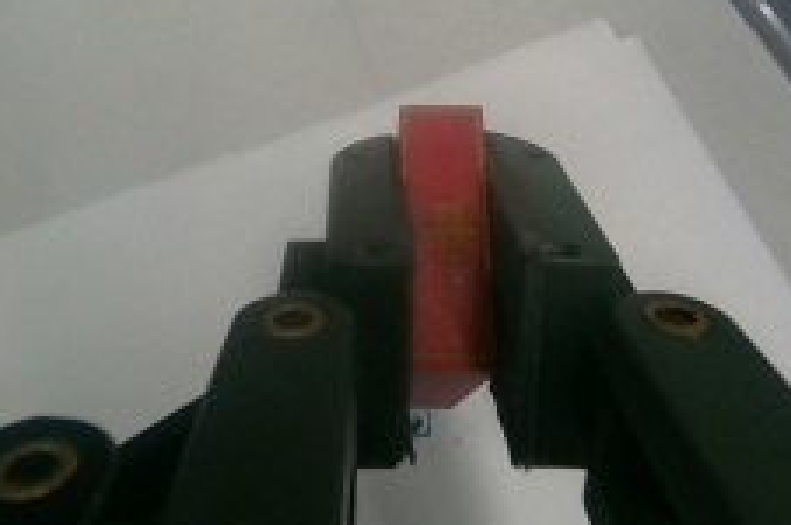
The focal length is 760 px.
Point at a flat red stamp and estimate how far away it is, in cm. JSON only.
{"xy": [442, 246], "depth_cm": 9.3}
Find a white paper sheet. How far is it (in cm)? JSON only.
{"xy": [155, 299], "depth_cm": 15.5}
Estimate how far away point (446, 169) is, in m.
0.099
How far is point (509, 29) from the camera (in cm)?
17.9
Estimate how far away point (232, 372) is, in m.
0.064
